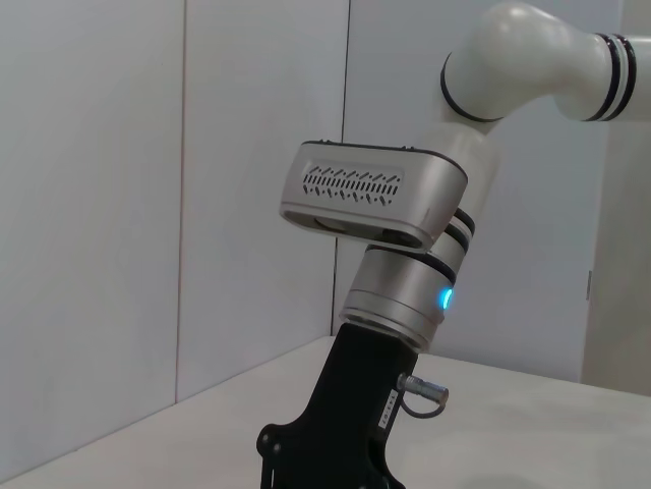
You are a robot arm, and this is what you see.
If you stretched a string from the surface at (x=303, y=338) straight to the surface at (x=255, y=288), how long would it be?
18.1 cm.

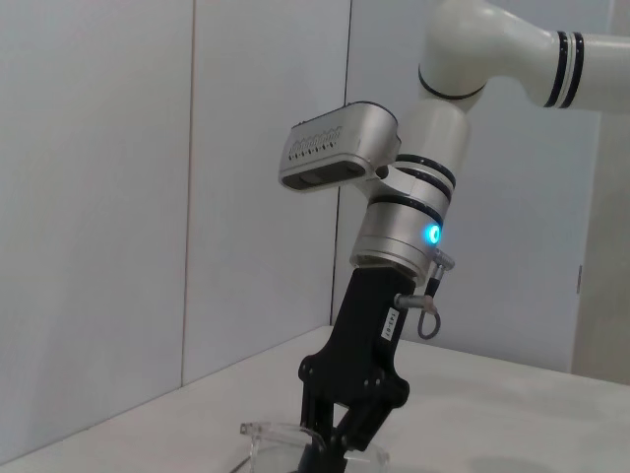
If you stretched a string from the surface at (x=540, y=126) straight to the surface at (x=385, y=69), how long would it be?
26.6 cm.

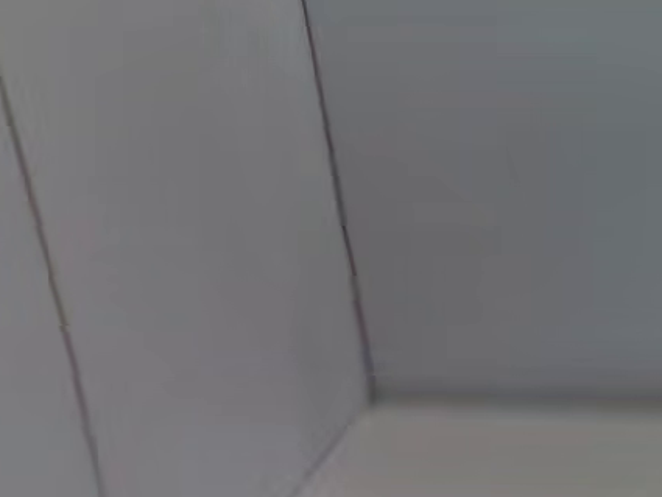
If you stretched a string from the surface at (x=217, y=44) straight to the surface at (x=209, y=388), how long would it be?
25.5 cm.

